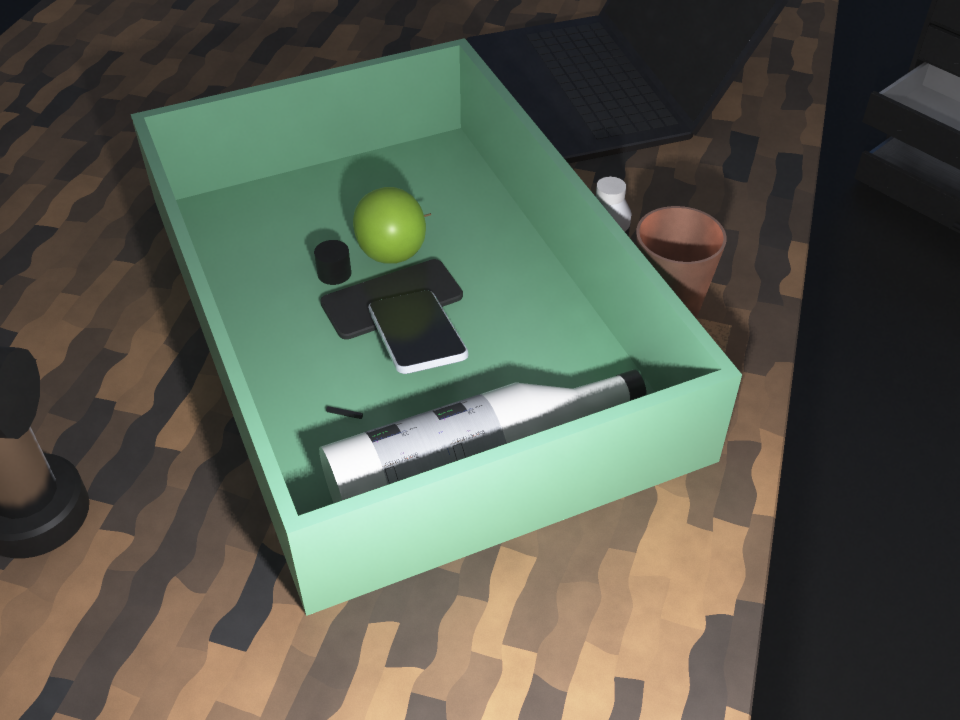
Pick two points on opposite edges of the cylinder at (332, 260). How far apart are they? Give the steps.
True span ≈ 4.9 cm
Endpoints: (329, 240), (336, 284)
Apparent span = √((336 − 329)² + (284 − 240)²) = 45 px
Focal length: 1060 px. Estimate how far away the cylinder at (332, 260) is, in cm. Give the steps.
Depth = focal length × true span ÷ apparent span = 1060 × 4.9 ÷ 45 = 115.4 cm
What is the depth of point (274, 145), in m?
1.255
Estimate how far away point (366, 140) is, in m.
1.305
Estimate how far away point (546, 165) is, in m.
1.128
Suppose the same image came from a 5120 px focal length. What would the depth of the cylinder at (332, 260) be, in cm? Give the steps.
Depth = focal length × true span ÷ apparent span = 5120 × 4.9 ÷ 45 = 557.5 cm
